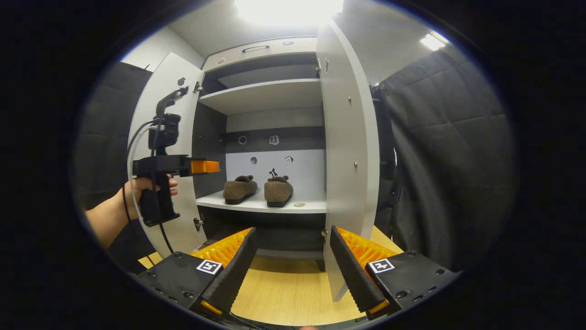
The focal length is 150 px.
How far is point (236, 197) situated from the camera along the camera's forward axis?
458 millimetres

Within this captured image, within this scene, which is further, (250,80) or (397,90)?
(397,90)

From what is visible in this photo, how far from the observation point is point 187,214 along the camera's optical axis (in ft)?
1.279

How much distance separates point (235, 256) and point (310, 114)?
0.712 meters

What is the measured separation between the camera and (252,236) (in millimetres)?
126

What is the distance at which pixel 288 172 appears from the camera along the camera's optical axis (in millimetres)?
705

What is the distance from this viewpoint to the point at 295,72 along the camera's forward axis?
54.6 centimetres

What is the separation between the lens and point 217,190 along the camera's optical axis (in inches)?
24.96

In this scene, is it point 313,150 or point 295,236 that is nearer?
point 295,236

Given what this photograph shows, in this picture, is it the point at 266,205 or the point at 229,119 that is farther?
the point at 229,119

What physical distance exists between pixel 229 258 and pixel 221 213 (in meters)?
0.643

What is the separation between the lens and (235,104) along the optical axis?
566 mm

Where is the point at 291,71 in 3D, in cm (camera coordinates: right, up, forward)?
(-1.3, 51.2, 54.1)

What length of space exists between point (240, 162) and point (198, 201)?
0.330 meters

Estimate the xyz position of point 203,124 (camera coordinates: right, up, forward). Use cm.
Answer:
(-39.3, 21.6, 51.5)

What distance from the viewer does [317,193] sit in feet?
1.994

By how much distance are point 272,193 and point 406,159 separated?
3.273 ft
